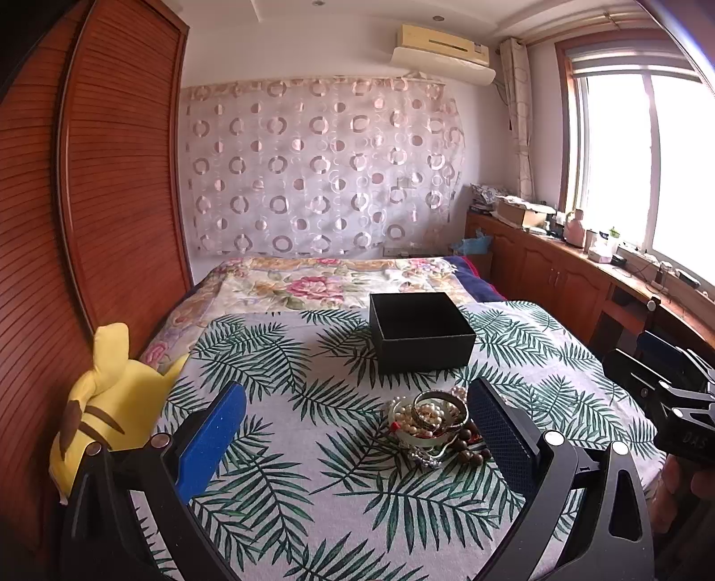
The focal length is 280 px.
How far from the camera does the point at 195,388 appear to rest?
0.308m

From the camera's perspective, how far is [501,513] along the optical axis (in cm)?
17.1

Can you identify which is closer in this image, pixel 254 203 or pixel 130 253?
pixel 130 253

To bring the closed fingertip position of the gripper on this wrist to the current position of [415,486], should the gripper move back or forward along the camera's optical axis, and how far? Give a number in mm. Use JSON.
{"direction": "forward", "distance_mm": 81}

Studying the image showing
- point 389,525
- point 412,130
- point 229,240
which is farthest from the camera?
point 229,240

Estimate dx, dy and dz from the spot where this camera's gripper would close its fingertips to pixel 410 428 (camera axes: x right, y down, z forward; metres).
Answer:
(0.055, 0.093, 0.127)

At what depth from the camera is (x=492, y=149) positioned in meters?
1.955

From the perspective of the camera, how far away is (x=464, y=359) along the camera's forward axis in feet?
1.149

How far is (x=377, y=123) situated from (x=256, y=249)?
4.605 ft

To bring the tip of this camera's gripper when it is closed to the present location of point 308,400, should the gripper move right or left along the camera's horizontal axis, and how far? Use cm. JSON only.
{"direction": "left", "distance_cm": 5.8}

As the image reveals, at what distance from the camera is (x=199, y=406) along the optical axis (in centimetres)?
28.4

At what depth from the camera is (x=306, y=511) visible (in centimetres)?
18.8

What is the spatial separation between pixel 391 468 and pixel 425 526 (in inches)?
2.81

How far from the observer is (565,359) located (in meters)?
0.360

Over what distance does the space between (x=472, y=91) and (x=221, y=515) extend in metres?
2.785

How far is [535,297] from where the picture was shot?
1495mm

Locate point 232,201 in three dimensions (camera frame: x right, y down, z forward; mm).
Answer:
(-987, -810, 1917)

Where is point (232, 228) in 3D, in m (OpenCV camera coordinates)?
(-1.010, -0.615, 2.013)

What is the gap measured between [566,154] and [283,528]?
2.360 m

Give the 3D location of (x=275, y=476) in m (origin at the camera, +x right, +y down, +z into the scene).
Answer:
(-0.078, 0.165, 0.218)

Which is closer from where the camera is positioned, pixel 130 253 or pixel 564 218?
pixel 130 253

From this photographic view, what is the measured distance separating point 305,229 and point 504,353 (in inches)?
77.47

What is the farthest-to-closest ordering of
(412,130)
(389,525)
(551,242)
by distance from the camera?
1. (412,130)
2. (551,242)
3. (389,525)

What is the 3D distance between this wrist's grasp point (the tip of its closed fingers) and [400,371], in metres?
0.231

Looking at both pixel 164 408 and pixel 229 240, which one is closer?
pixel 164 408

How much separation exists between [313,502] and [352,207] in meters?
2.119

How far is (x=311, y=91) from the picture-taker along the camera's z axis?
5.285 ft
